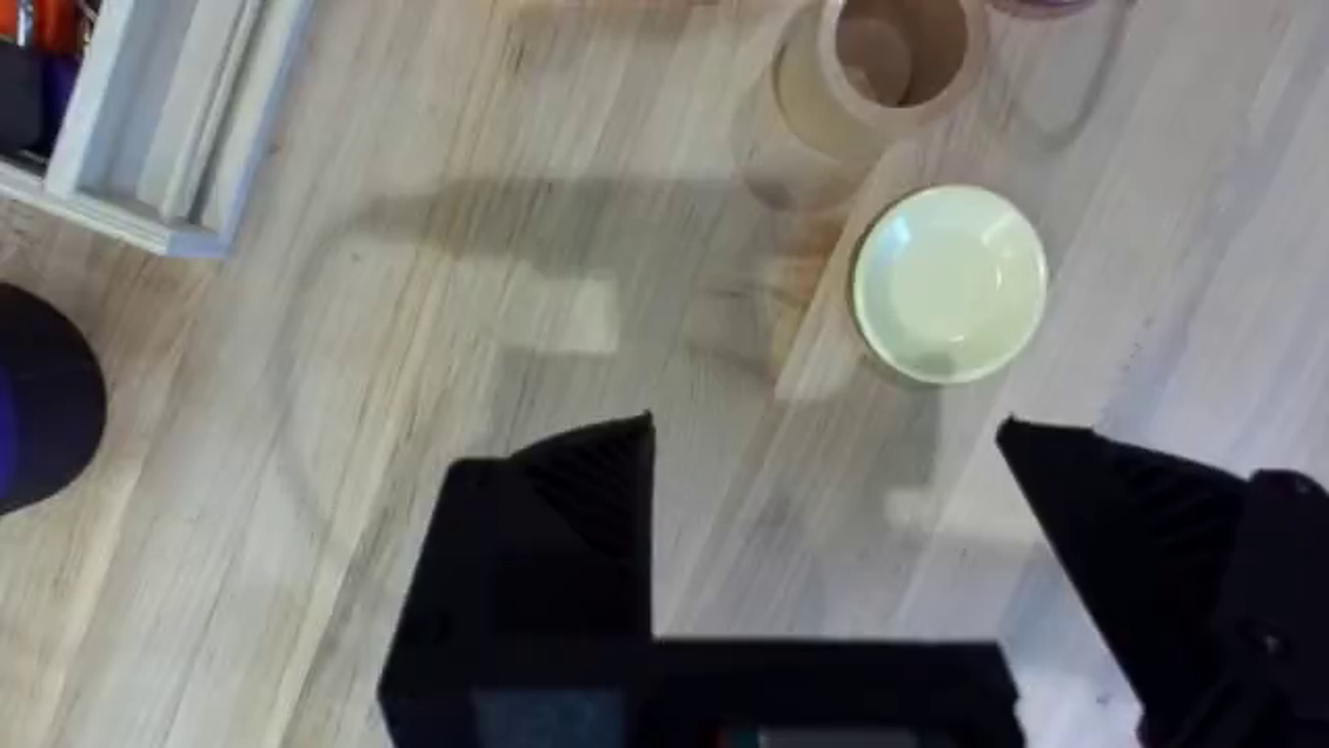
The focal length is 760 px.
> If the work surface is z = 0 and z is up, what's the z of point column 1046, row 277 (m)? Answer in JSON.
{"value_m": 0.000}
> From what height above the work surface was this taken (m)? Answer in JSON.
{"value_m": 0.312}
